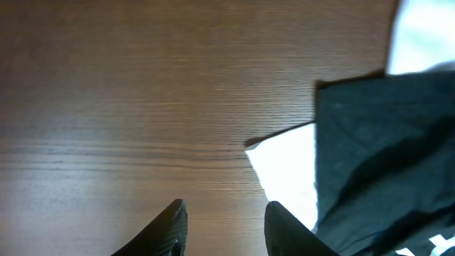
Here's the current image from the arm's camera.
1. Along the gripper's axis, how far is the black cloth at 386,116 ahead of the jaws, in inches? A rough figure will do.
The black cloth at 386,116 lies ahead of the gripper tips, along the gripper axis, by 4 in.
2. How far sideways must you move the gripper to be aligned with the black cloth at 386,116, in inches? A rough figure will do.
Lining my fingers up with the black cloth at 386,116 takes a sideways move of 5 in right.
